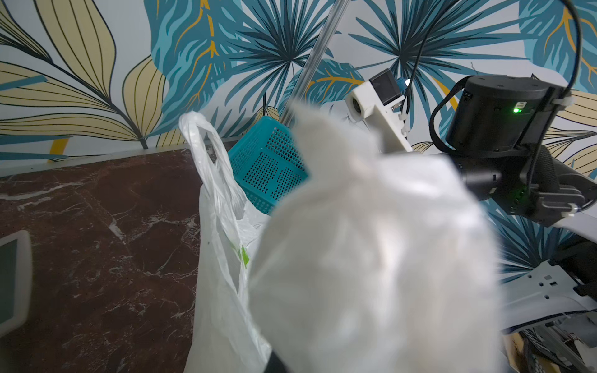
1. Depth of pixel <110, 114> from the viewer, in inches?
16.9 inches.
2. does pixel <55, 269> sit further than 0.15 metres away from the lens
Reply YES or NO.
YES.
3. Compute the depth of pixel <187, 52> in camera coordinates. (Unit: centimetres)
45.8 centimetres.
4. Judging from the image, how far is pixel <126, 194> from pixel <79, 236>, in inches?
4.0 inches.
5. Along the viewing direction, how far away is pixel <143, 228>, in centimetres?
39.4 centimetres.
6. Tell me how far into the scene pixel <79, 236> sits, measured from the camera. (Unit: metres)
0.338 metres.
